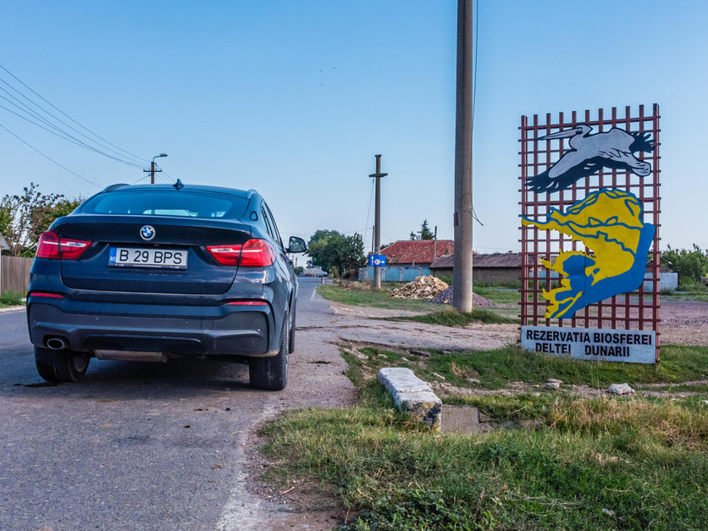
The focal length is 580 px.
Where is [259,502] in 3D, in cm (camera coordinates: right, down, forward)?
(-44, 109, 269)

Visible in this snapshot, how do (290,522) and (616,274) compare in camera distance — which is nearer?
(290,522)

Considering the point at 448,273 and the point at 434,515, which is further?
the point at 448,273

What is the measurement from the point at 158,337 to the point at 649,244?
672cm

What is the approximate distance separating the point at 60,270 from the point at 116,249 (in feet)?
1.47

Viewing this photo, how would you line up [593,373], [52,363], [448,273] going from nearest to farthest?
[52,363] < [593,373] < [448,273]

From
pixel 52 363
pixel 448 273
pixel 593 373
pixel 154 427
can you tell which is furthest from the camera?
pixel 448 273

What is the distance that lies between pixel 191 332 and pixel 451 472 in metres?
2.24

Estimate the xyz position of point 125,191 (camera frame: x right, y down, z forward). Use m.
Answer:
(-2.05, -0.66, 5.22)

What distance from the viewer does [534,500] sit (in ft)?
8.45

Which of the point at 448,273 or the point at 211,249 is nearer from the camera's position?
the point at 211,249

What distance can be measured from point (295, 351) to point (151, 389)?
2882mm

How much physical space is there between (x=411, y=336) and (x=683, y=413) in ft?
22.2

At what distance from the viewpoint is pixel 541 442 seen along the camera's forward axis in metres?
3.56

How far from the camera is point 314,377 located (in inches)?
234

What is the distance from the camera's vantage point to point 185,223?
14.0ft

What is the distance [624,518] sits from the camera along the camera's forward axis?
252 centimetres

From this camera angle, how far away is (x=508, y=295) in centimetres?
3587

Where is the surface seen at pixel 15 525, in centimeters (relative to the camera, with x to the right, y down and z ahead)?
(-137, 106, 236)

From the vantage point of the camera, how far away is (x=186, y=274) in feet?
13.9

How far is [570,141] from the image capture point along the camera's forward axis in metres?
8.57

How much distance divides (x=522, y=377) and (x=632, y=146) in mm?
3616

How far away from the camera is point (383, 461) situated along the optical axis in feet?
9.56
